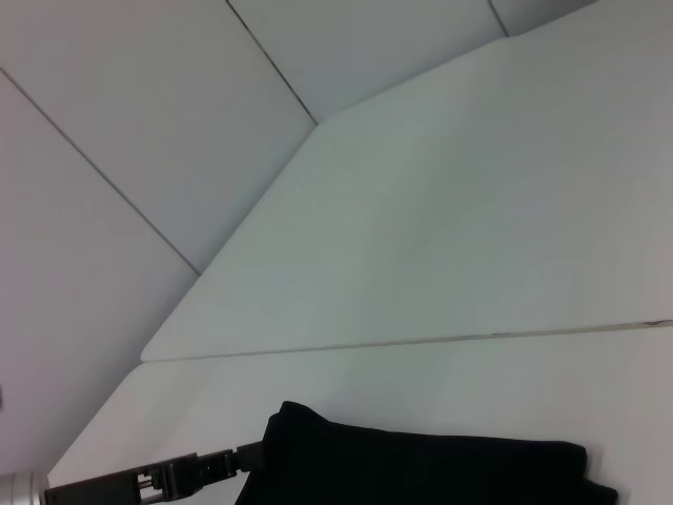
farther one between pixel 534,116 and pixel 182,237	pixel 182,237
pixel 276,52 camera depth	115.7 cm
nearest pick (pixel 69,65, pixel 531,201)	pixel 531,201
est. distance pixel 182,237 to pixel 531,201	62.1 cm
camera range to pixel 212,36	109.4 cm
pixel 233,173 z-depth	111.3 cm
